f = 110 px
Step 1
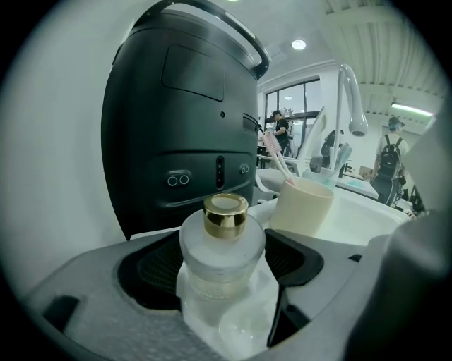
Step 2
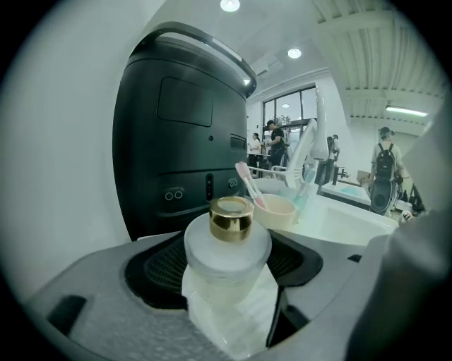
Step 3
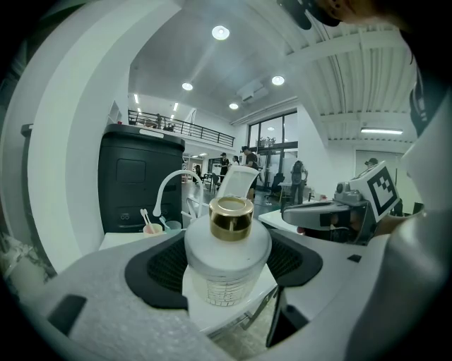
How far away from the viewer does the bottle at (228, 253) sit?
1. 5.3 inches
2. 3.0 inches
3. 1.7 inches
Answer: 2. 3.0 inches
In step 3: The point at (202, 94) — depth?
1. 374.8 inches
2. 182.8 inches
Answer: 2. 182.8 inches
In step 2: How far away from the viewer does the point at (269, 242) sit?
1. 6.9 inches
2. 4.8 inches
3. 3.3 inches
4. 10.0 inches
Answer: 3. 3.3 inches
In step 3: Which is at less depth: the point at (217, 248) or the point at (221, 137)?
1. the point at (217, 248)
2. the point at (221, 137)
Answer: 1. the point at (217, 248)
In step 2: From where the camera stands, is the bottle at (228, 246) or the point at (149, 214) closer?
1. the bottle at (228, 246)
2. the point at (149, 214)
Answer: 1. the bottle at (228, 246)
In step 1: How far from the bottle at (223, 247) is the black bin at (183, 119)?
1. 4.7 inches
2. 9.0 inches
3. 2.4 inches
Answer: 2. 9.0 inches
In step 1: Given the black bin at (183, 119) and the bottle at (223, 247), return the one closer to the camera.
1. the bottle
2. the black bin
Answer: 1. the bottle
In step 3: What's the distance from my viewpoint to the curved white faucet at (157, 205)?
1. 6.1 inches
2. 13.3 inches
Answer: 2. 13.3 inches
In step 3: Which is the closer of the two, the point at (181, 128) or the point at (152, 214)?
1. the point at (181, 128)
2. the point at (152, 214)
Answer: 2. the point at (152, 214)
